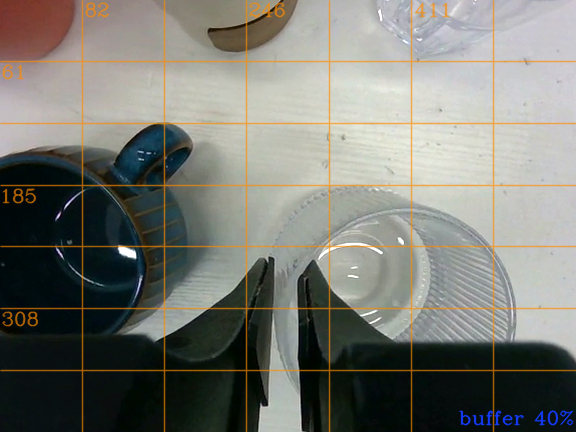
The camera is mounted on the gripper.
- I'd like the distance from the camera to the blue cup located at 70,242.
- 202 mm
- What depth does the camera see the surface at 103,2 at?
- 201 mm
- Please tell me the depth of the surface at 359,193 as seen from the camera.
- 205 mm
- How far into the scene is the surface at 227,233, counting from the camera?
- 211 mm
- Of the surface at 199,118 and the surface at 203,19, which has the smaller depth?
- the surface at 203,19
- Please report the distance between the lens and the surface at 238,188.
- 209 mm
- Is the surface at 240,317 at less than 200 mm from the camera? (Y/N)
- Y
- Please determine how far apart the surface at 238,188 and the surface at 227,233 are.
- 24 mm
